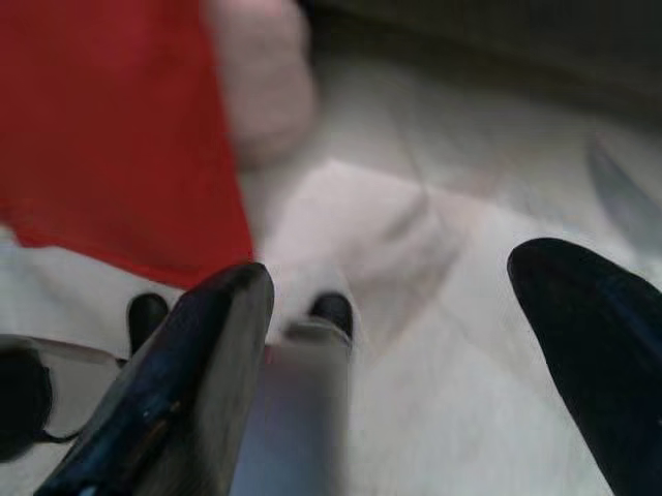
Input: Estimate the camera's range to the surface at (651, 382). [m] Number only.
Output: 0.061
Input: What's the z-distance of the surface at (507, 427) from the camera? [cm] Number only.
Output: 61.1
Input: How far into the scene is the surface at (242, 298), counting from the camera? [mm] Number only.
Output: 80
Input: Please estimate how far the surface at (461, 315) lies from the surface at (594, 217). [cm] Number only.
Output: 25.9
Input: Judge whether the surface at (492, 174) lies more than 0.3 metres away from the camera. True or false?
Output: True.
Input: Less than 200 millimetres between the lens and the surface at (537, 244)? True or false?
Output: True.
